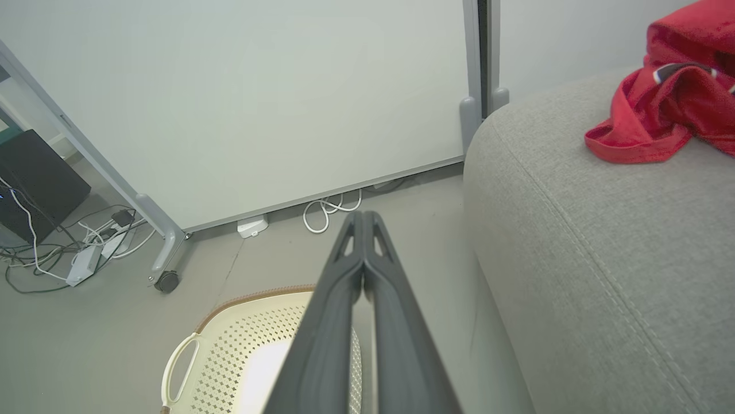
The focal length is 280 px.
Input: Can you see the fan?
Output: No.
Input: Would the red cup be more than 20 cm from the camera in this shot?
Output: Red cup not found.
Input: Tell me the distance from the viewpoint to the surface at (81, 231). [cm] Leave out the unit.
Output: 129.8
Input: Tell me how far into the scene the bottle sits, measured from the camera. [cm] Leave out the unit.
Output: Not found.
